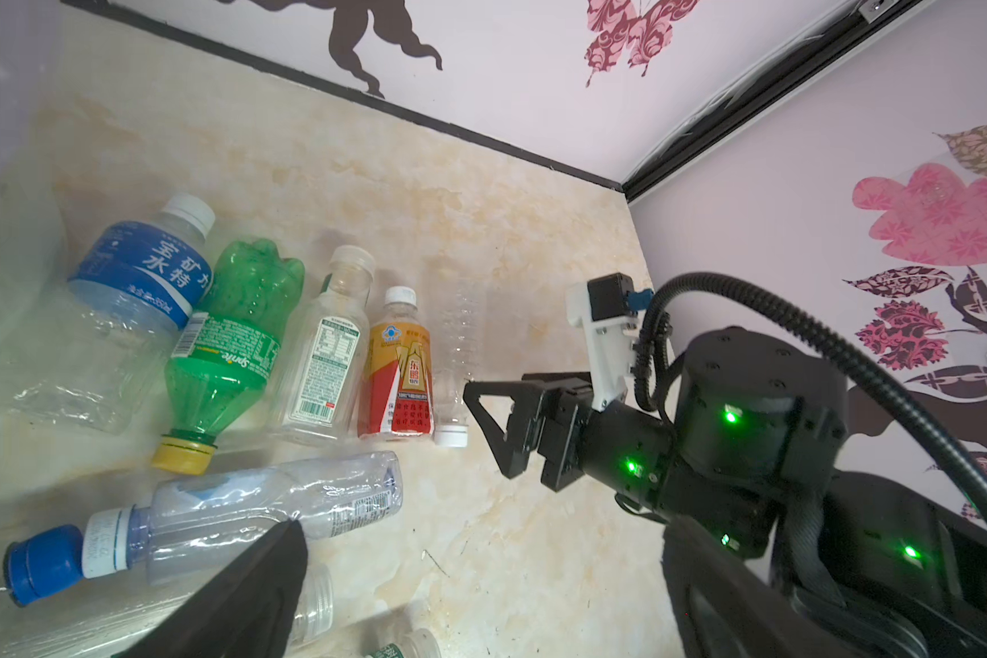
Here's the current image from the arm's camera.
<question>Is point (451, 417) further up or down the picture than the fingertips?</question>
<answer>Up</answer>
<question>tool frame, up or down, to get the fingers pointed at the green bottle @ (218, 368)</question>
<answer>Down</answer>
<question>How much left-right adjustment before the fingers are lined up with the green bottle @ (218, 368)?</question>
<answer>Left: 6.7 inches</answer>
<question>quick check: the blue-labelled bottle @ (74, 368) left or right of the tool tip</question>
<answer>Left</answer>
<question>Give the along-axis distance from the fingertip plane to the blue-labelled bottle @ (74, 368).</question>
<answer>4.9 inches</answer>
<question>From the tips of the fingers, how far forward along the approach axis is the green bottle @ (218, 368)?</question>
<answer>6.0 inches</answer>
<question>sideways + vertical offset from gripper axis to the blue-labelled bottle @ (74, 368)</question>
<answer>Left: 9.0 inches; down: 1.2 inches</answer>
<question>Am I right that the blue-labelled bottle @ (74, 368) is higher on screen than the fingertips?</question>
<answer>Yes</answer>
